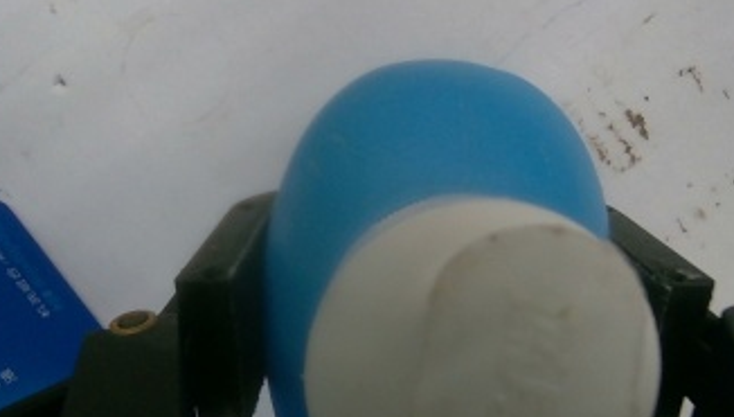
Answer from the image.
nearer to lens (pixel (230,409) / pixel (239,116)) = pixel (230,409)
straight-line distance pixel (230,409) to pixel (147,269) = 0.177 m
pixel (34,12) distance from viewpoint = 0.222 m
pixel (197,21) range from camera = 0.222 m
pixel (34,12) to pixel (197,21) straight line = 0.074 m
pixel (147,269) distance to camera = 0.233 m
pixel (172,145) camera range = 0.227 m
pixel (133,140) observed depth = 0.227 m
